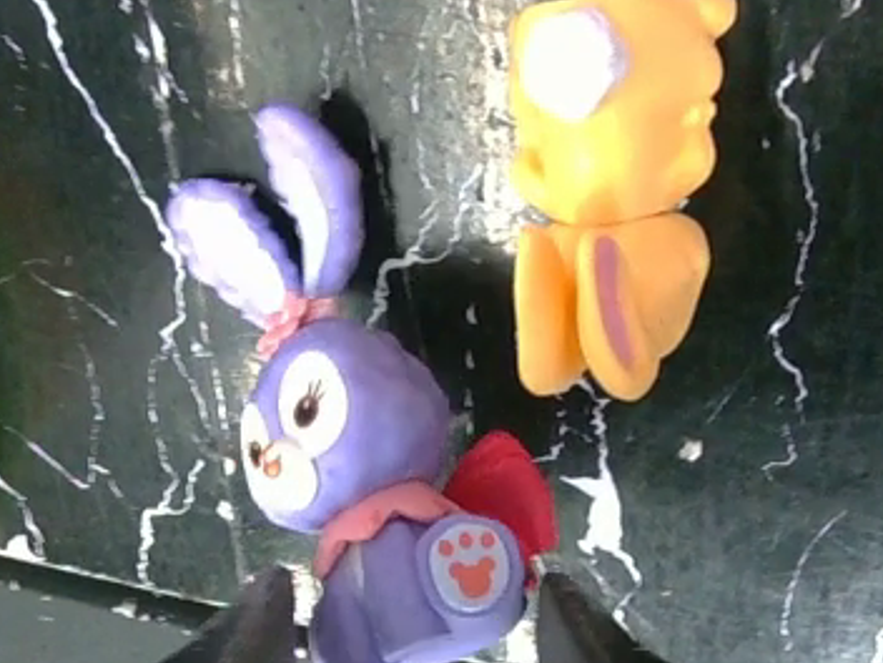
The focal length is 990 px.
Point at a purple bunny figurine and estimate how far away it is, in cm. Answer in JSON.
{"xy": [422, 566], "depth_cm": 13.1}
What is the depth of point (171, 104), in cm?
16.6
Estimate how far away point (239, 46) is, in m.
0.157
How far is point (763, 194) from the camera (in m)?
0.135
